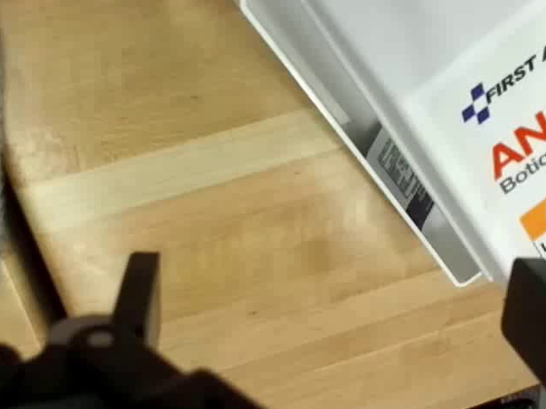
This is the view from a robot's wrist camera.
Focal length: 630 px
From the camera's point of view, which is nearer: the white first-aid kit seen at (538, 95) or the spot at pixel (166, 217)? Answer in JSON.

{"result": "white first-aid kit seen at (538, 95)"}

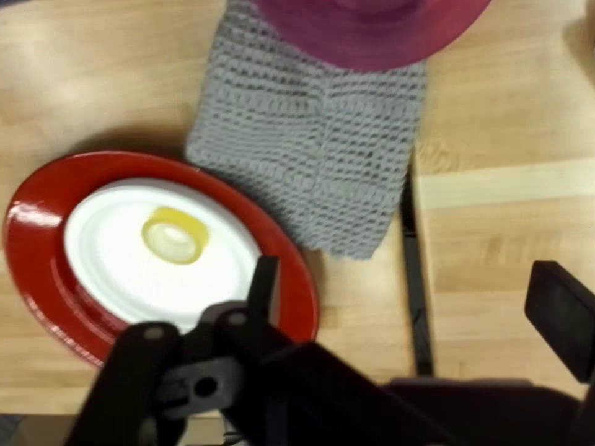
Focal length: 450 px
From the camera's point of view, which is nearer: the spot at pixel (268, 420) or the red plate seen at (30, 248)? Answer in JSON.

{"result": "spot at pixel (268, 420)"}

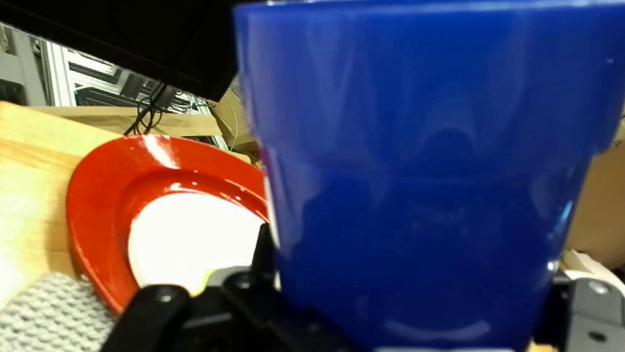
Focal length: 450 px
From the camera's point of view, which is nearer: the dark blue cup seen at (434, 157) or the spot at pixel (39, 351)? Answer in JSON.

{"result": "dark blue cup seen at (434, 157)"}

